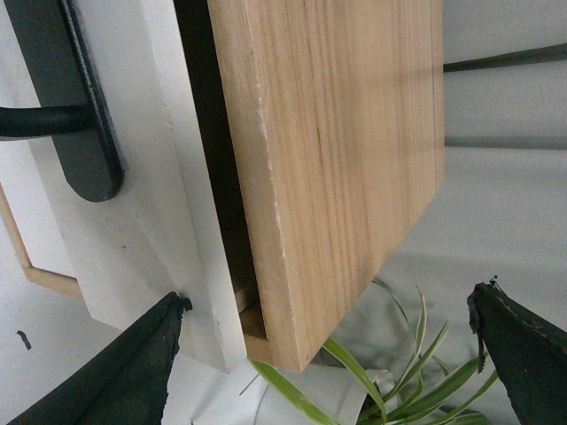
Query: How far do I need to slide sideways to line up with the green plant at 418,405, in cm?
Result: right by 15.7 cm
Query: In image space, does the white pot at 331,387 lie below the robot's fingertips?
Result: yes
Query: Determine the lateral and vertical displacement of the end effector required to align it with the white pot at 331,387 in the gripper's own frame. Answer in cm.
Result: right by 4.8 cm, down by 31.1 cm
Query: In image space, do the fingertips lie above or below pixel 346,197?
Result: below
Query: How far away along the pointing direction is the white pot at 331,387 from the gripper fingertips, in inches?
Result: 7.1 in
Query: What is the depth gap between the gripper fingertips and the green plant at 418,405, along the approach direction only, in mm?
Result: 181 mm
